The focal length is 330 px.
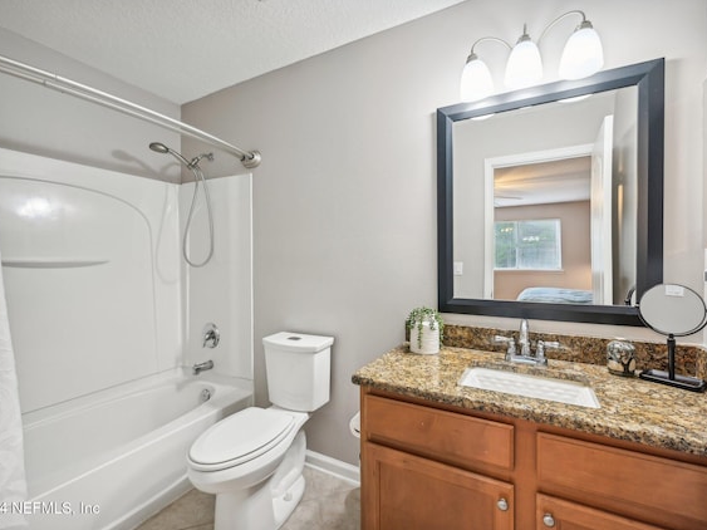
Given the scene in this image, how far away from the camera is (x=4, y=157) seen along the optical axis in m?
1.70

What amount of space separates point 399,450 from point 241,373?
4.67 feet

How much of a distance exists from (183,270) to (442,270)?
6.25 feet

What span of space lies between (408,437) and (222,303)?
5.42 ft

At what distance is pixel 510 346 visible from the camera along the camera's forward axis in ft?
4.43

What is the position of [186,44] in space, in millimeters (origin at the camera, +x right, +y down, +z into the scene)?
(-900, -1192, 1832)

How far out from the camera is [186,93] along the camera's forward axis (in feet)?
7.71

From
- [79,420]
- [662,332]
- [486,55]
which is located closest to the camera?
[662,332]

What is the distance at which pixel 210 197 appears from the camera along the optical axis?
2.32 metres

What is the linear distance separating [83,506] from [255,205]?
1627 millimetres

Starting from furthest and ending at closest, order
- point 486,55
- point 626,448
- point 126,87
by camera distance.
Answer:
point 126,87 > point 486,55 > point 626,448

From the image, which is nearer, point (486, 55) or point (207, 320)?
point (486, 55)

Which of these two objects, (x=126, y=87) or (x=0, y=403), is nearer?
(x=0, y=403)

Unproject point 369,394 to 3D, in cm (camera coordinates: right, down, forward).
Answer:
(6, 46, 117)

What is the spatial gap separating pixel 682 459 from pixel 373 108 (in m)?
1.74

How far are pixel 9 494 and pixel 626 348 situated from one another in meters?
2.12

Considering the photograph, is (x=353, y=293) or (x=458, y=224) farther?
(x=353, y=293)

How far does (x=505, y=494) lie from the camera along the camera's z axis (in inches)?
36.9

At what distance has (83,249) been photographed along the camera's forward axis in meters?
2.00

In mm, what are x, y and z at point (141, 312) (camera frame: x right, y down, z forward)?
(-1403, 314, 2254)

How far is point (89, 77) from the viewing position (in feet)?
6.77

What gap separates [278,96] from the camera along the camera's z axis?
2052mm

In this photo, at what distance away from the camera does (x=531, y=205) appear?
1390 mm
